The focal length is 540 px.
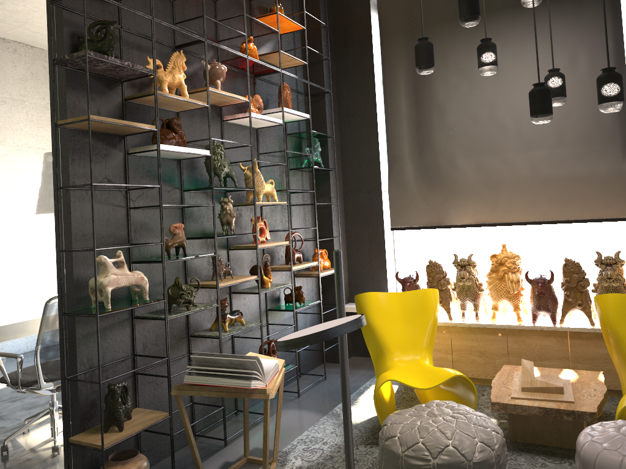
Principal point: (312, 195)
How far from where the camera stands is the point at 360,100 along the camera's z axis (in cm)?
566

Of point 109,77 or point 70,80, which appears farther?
point 109,77

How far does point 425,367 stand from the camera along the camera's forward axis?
12.5 ft

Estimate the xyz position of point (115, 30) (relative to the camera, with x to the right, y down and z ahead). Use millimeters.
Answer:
(-1219, -1019, 3334)

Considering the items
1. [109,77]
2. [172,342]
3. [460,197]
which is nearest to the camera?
[109,77]

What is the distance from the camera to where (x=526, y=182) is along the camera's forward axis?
4896 mm

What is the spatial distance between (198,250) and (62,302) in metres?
1.16

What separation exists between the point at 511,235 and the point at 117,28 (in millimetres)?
3916

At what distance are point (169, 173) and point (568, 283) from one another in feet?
10.1

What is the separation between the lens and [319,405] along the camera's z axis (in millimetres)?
4275

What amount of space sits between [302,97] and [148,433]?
133 inches

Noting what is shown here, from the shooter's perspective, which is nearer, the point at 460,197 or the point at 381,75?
the point at 460,197

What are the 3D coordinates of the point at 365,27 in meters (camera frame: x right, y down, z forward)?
(0.55, -1.76, 5.64)

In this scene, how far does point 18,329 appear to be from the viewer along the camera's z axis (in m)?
2.72

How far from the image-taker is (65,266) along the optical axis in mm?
2981

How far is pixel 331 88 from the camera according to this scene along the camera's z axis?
5453 millimetres

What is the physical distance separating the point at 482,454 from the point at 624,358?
1.32 meters

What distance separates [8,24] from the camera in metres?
2.78

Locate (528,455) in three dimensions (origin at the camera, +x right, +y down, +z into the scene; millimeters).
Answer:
(1272, 1539, 3191)

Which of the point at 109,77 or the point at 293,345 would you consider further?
the point at 109,77

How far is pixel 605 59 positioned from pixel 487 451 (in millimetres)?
3510

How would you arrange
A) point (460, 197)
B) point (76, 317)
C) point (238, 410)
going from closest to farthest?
point (76, 317) → point (238, 410) → point (460, 197)

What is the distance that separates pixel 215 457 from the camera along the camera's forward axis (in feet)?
11.3
